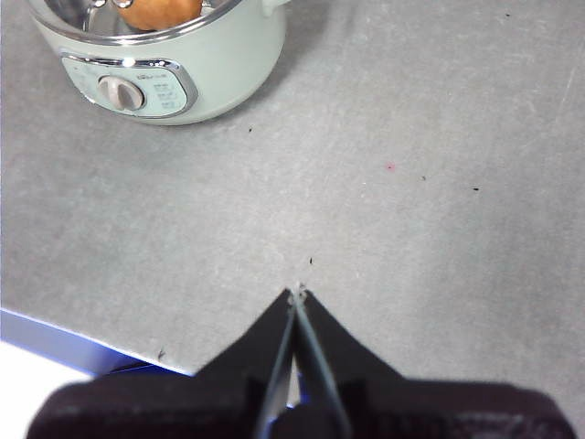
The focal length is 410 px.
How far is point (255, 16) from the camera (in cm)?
37.5
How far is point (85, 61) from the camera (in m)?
0.353
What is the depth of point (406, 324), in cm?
38.2
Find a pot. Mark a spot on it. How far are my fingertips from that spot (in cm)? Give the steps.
Where the fingertips would meet: at (299, 297), depth ≈ 13.4 cm
Pot: at (220, 65), depth ≈ 38.5 cm
Forward = object depth − fingertip depth = 38.5 − 13.4 = 25.1 cm
Right of the fingertips ≈ -7.4 cm
Down from the fingertips ≈ -16.8 cm
Distance = √(forward² + right² + down²) = √(25.1² + (-7.4)² + (-16.8)²) = 31.1 cm
